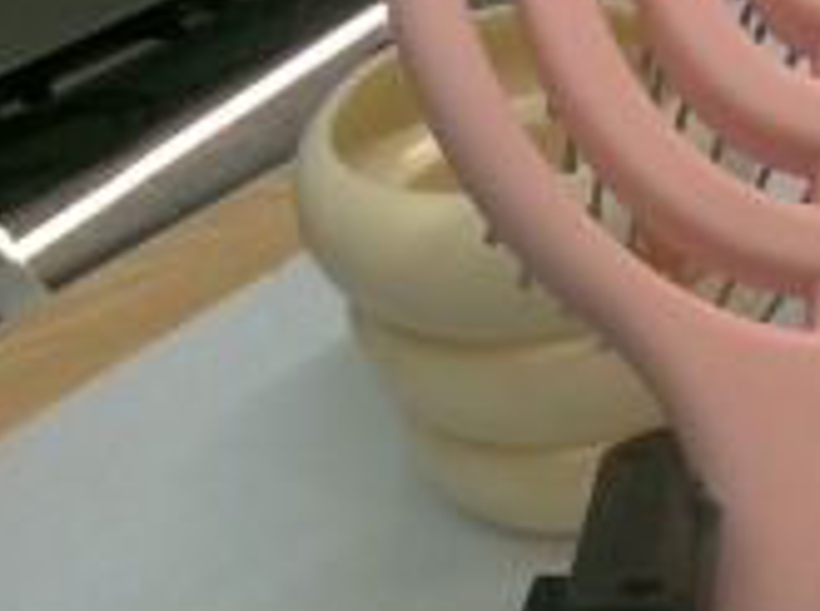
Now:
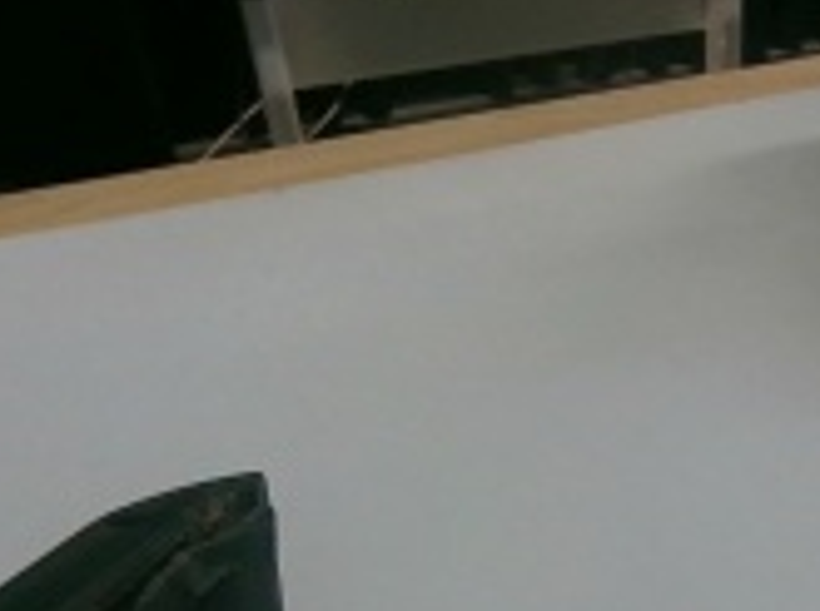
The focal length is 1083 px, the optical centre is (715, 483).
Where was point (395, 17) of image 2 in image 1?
out of view
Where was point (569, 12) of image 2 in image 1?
out of view
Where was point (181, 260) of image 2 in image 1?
out of view
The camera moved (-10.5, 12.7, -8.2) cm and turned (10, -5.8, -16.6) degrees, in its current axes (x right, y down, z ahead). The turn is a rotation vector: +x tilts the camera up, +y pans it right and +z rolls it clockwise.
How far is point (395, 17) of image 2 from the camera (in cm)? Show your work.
Match in image 1: out of view, so can't triangulate
Depth by eye: about 165.3 cm
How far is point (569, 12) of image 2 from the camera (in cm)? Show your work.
Match in image 1: out of view, so can't triangulate
Depth by eye: about 178.6 cm
